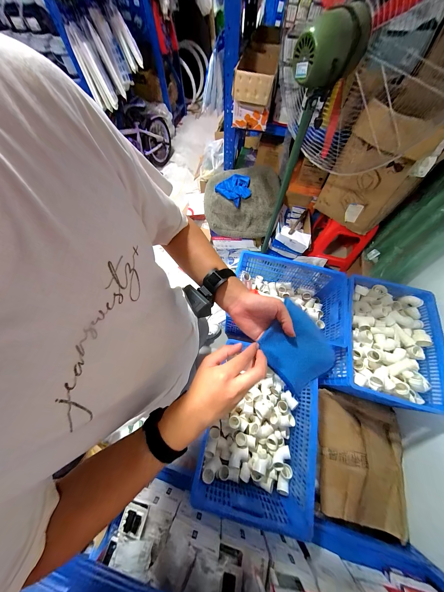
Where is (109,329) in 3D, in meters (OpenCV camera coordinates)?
(-0.133, 0.039, 0.222)

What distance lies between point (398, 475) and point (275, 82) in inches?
79.18

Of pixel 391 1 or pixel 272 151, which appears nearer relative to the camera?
pixel 391 1

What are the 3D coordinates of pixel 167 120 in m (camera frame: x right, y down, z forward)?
(-0.582, -1.865, 1.996)

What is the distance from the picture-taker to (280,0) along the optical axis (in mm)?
957

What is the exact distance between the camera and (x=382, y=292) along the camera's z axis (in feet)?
3.610

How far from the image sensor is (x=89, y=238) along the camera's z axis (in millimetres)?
180

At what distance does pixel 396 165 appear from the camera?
0.805m

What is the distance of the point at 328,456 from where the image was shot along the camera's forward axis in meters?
0.925

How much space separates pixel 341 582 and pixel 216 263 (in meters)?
1.187

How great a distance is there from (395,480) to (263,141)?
2.043 m

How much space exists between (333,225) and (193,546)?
172.5 centimetres

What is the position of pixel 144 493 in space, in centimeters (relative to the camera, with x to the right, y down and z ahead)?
(-32.7, 83.3, 78.9)

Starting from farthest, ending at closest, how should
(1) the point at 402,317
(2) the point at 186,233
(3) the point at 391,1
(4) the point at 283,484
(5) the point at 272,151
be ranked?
(5) the point at 272,151 → (1) the point at 402,317 → (4) the point at 283,484 → (3) the point at 391,1 → (2) the point at 186,233

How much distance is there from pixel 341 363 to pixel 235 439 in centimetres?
70.5

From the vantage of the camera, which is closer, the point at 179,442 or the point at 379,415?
the point at 179,442

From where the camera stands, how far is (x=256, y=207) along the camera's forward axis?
132.4 centimetres

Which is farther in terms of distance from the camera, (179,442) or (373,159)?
(373,159)

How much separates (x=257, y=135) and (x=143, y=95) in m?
1.195

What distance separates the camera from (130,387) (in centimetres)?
27.5

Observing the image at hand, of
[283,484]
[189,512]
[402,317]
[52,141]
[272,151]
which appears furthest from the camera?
[272,151]

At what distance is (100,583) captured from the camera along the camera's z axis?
41.1 centimetres

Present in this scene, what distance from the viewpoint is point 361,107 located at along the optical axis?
733 millimetres
